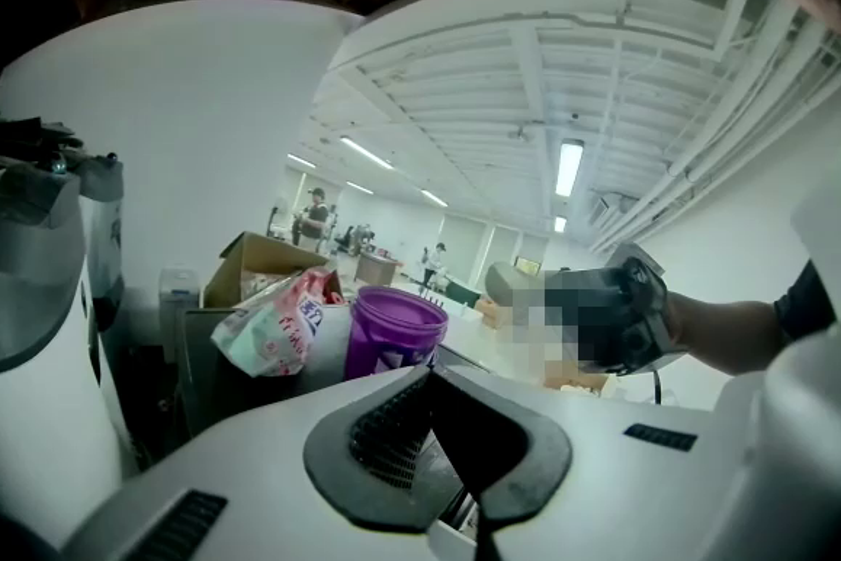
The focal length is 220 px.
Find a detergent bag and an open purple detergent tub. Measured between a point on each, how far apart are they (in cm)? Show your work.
Detergent bag: at (278, 320), depth ≈ 29.3 cm
Open purple detergent tub: at (394, 326), depth ≈ 29.3 cm
Offset across the image ≈ 18.3 cm
Depth offset = 29.3 − 29.3 = 0.0 cm
Total distance = √(offset across the image² + depth offset²) = √(18.3² + 0.0²) = 18.3 cm
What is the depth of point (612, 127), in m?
1.40
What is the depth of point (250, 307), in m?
0.29
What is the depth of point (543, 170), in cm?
234.3
